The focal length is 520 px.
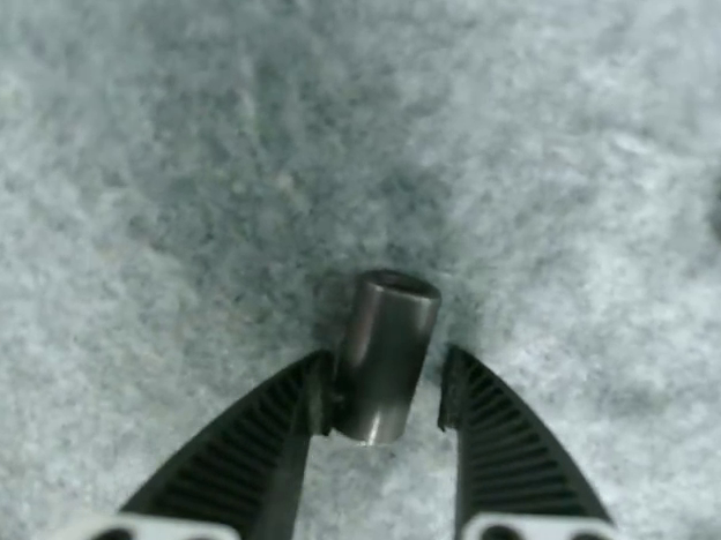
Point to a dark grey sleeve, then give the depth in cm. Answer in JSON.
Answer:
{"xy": [386, 339], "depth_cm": 10.3}

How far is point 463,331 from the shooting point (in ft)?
0.382

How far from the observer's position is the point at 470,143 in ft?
0.352

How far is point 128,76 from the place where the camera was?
111mm

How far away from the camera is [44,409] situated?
0.131m

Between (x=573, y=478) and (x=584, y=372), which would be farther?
(x=584, y=372)

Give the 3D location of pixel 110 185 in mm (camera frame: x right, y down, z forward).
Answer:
(-55, -19, 117)

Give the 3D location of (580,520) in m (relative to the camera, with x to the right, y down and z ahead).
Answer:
(0.032, 0.036, 0.074)

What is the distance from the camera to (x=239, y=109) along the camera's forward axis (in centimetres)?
11.0

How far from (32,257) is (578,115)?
0.407 feet

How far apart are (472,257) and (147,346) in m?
0.078

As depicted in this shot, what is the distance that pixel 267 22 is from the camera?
0.106 metres

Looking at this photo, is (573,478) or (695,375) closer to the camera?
(573,478)

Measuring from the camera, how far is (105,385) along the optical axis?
0.128m

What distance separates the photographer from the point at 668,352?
0.113m

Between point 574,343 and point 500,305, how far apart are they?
1.8 cm

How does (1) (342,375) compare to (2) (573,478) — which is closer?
(2) (573,478)

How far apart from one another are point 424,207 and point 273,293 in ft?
0.129
